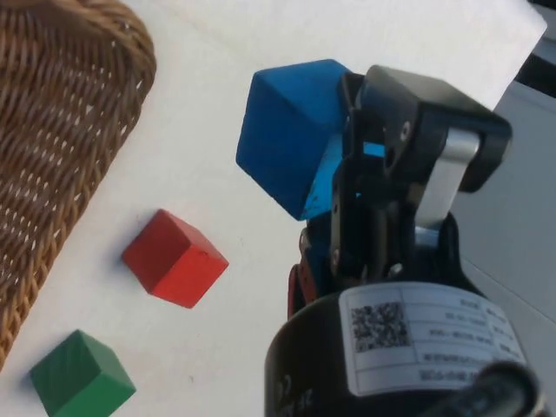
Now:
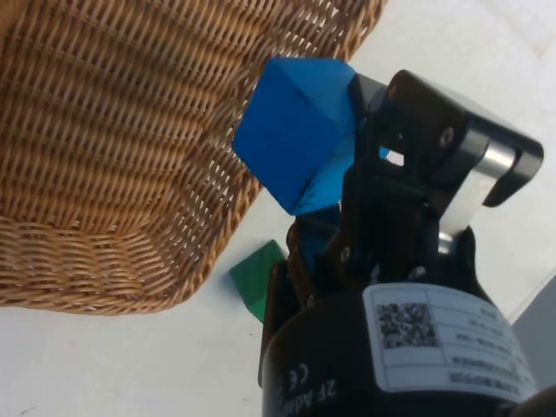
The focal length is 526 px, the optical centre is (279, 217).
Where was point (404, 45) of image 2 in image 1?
[190, 120]
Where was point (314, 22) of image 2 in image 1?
[67, 118]
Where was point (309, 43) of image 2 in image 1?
[65, 142]
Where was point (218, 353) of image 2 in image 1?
out of view
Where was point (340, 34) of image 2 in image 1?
[97, 133]
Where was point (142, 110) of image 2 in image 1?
out of view
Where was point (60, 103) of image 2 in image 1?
out of view
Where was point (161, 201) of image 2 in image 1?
out of view
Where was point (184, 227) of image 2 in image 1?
out of view
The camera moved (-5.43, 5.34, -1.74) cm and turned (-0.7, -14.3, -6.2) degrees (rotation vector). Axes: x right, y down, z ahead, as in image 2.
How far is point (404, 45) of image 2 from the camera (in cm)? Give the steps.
In image 1: (190, 120)
Lens distortion: small
Corrected for the turn = (190, 120) rotated by (0.7, 14.3, 6.2) degrees = (333, 112)
Shift in x = 333 - 404 = -71 px
Pixels from centre = 333 - 279 = 54 px
Depth = (focal length * move right - pixels from centre * move ahead) / shift = (526 * (-5.43) - 54 * (-1.74)) / (-71) = (-2856.18 - (-93.96)) / (-71) = -2762.22 / (-71) = 38.9 cm
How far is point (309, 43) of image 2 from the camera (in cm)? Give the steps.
In image 1: (65, 142)
Lens distortion: small
Corrected for the turn = (65, 142) rotated by (0.7, 14.3, 6.2) degrees = (215, 126)
Shift in x = 215 - 309 = -94 px
Pixels from centre = 215 - 279 = -64 px
Depth = (focal length * move right - pixels from centre * move ahead) / shift = (526 * (-5.43) - (-64) * (-1.74)) / (-94) = (-2856.18 - 111.36) / (-94) = -2967.54 / (-94) = 31.6 cm
